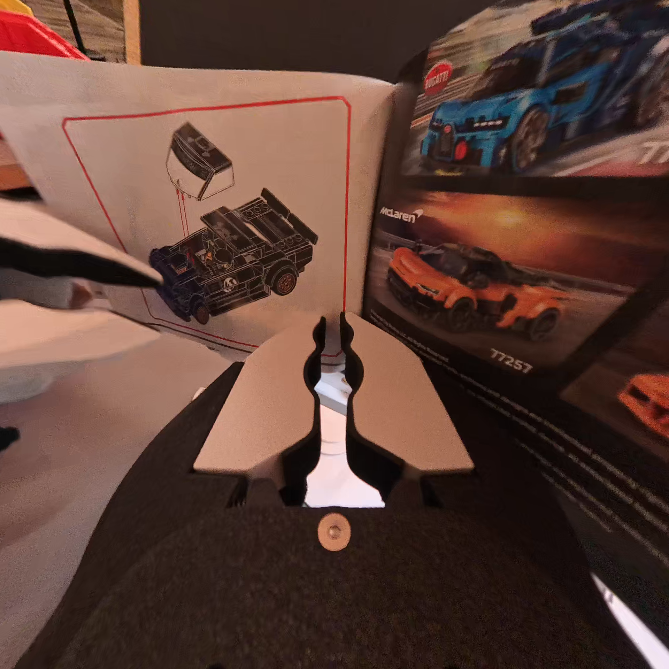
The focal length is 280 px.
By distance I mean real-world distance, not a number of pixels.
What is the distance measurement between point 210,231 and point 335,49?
9.4cm

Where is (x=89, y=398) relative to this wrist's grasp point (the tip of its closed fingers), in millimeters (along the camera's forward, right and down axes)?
(144, -252, 74)

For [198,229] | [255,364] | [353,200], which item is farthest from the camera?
[198,229]

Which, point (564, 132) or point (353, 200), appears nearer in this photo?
point (564, 132)

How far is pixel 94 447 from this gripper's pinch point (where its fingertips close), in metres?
0.279

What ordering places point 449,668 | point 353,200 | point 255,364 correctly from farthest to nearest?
point 353,200 → point 255,364 → point 449,668

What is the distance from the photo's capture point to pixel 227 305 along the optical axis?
0.523ft

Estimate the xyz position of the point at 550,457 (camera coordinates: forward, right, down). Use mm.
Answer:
(73, 56, 32)

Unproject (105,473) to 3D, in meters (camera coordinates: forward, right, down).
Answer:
(0.252, -0.206, 0.125)

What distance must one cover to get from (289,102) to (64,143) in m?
0.121

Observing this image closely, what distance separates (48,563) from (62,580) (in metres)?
0.017

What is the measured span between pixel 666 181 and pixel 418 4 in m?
0.105

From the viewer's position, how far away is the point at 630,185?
0.054 m

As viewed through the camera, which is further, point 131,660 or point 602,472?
point 602,472

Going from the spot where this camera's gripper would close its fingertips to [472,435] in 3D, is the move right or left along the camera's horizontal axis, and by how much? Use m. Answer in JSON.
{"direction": "right", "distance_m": 0.035}

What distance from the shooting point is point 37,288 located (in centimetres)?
13.4

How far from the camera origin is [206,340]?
0.576 ft

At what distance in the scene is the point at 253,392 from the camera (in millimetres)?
84

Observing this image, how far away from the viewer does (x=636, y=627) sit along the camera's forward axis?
259 mm

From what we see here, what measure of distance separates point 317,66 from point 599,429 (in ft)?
0.505

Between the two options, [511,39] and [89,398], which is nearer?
[511,39]

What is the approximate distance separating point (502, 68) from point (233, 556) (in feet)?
0.390

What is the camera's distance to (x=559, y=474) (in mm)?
72

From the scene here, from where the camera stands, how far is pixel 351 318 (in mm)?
121

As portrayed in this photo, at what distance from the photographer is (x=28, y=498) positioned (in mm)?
231

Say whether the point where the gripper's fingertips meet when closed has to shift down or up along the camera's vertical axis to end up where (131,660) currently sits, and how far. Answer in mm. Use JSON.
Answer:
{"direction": "down", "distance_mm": 51}

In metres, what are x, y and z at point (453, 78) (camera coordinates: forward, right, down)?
(0.079, 0.033, -0.072)
